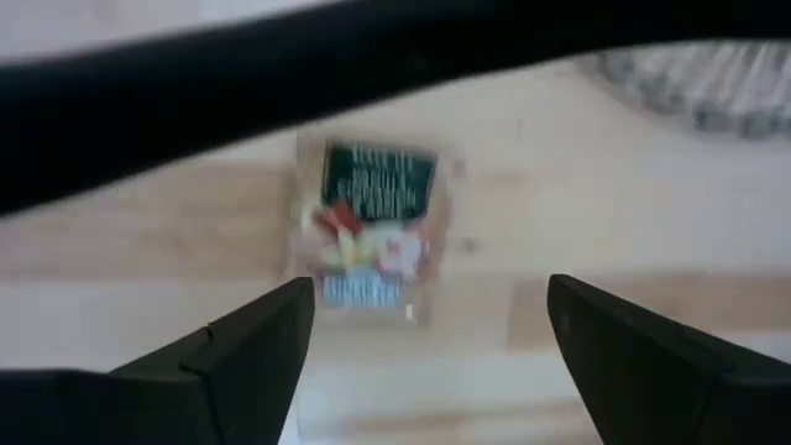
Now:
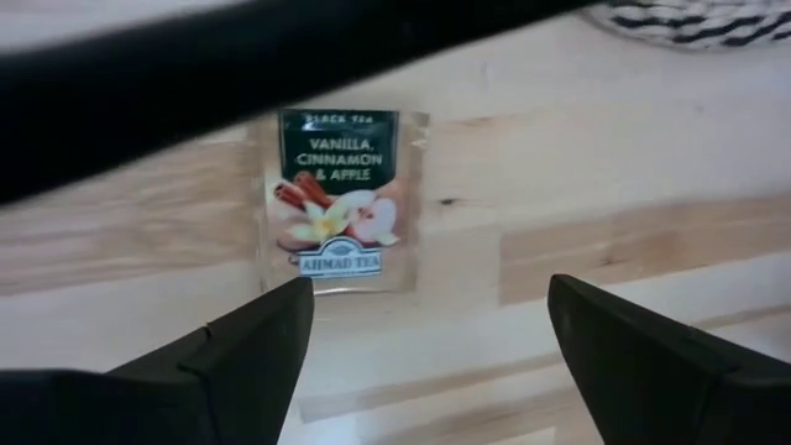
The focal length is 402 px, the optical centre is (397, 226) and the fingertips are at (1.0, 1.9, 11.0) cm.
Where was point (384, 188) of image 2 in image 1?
[414, 225]
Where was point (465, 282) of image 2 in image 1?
[475, 323]
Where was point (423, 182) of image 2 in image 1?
[450, 223]
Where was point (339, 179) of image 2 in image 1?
[373, 211]
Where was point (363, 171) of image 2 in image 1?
[397, 206]
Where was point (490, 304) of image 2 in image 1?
[496, 347]
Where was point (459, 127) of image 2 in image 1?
[490, 177]
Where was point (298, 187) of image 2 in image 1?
[334, 214]
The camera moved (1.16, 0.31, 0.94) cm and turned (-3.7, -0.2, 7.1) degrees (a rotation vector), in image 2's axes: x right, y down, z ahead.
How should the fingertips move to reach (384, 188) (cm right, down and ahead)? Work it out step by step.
Match in image 1: (414, 225)
Lens distortion: small
Without the rotation = (414, 225) rotated by (3.7, 0.2, -7.1) degrees = (414, 197)
Parallax in x = 414 - 384 = 30 px
Pixels from centre = 414 - 397 = 17 px
Depth = (focal length * move right - pixels from centre * move ahead) / parallax = (402 * 1.16 - 17 * 0.94) / 30 = (466.32 - 15.98) / 30 = 450.34 / 30 = 15.0 cm
Right of the camera = (x - centre x) * depth / focal length = (384 - 397) * 15.0 / 402 = -0.5 cm
Down from the camera = (y - centre y) * depth / focal length = (188 - 226) * 15.0 / 402 = -1.4 cm
Offset = (right, down, depth) - fingertips = (-0.5, -1.4, 15.0) - (1.0, 1.9, 11.0) = (-1.5, -3.3, 4.0) cm
Would the fingertips close on that exact spot? no
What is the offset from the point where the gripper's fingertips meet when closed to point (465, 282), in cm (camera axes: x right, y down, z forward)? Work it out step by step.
Match in image 1: (475, 323)
Lens distortion: small
Without the rotation = (475, 323) rotated by (3.7, 0.2, -7.1) degrees = (485, 286)
Parallax in x = 485 - 465 = 20 px
Pixels from centre = 485 - 397 = 88 px
Depth = (focal length * move right - pixels from centre * move ahead) / parallax = (402 * 1.16 - 88 * 0.94) / 20 = (466.32 - 82.72) / 20 = 383.6 / 20 = 19.2 cm
Right of the camera = (x - centre x) * depth / focal length = (465 - 397) * 19.2 / 402 = 3.2 cm
Down from the camera = (y - centre y) * depth / focal length = (282 - 226) * 19.2 / 402 = 2.7 cm
Offset = (right, down, depth) - fingertips = (3.2, 2.7, 19.2) - (1.0, 1.9, 11.0) = (2.2, 0.8, 8.2) cm
Would the fingertips close on that exact spot? no
